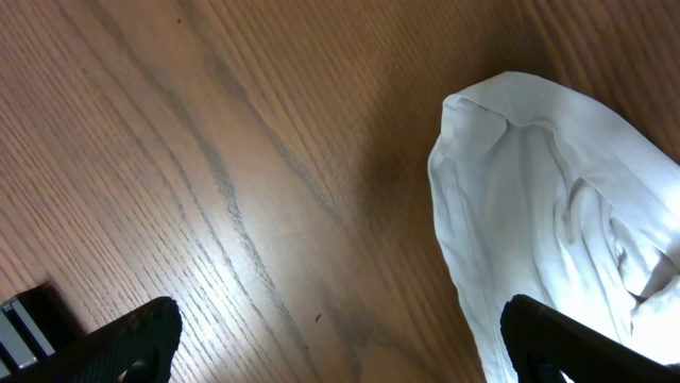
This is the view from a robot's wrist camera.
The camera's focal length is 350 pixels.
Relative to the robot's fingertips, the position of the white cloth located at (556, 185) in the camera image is higher.
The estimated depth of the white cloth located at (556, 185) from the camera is 244 mm.
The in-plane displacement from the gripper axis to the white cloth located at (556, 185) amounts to 153 mm right and 31 mm down.
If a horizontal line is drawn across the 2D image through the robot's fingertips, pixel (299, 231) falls above it.
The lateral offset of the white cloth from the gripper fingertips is 153 mm right.
